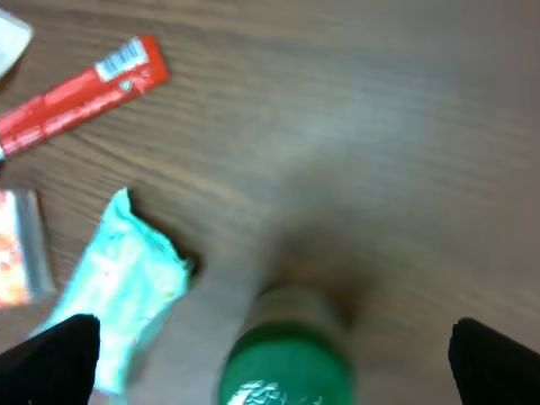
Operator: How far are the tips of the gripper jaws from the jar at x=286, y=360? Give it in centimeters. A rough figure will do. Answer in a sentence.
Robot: Distance from the claw tips to the jar at x=286, y=360 is estimated at 7 centimetres.
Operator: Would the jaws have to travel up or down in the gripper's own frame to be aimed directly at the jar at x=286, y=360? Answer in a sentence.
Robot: In the end effector's frame, the vertical direction toward the jar at x=286, y=360 is down.
